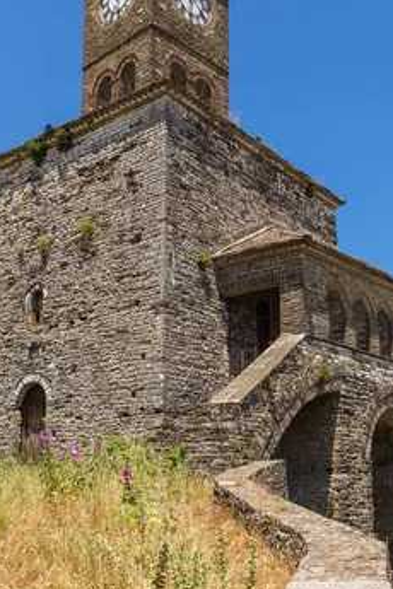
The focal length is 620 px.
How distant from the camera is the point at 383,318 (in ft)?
54.8

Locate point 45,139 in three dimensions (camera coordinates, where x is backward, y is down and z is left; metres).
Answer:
(-16.44, -3.90, 3.80)

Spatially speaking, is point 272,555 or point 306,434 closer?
point 272,555

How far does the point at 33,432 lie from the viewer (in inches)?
587

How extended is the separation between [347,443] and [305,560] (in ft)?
28.2

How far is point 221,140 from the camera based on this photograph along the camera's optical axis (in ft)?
50.0

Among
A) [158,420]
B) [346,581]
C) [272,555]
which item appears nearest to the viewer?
[346,581]

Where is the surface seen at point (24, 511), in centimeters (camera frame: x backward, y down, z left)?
(-515, 180, 142)

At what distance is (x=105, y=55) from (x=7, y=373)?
9.45 meters

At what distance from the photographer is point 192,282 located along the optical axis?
44.0ft

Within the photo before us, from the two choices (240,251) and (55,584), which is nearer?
(55,584)

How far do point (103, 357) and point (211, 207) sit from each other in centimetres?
420

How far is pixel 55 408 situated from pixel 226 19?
12846 mm

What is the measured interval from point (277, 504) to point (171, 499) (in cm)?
124

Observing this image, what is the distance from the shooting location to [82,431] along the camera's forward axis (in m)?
13.4

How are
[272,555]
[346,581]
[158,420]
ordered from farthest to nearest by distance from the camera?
[158,420] → [272,555] → [346,581]

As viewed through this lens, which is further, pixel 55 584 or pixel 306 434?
pixel 306 434

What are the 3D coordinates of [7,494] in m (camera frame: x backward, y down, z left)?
(-5.56, 1.79, 1.68)

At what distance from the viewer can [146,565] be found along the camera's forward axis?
13.3ft

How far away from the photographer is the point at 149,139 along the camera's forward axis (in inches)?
551

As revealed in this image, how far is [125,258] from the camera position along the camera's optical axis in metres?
13.8

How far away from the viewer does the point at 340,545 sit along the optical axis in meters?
4.41

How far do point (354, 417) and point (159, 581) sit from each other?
34.2 ft
